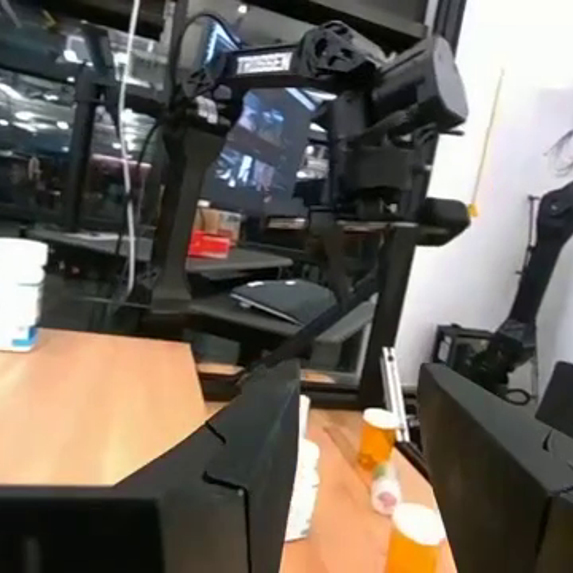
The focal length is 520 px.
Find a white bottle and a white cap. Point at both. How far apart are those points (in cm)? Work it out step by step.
White bottle: pixel (13, 287), depth ≈ 37.6 cm
White cap: pixel (24, 252), depth ≈ 37.8 cm
Difference across the image ≈ 2.7 cm
Depth difference = 37.8 - 37.6 = 0.2 cm
Distance = √(difference across the image² + depth difference²) = √(2.7² + 0.2²) = 2.7 cm
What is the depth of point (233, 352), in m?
1.047
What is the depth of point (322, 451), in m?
0.663
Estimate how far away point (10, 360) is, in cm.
37.4
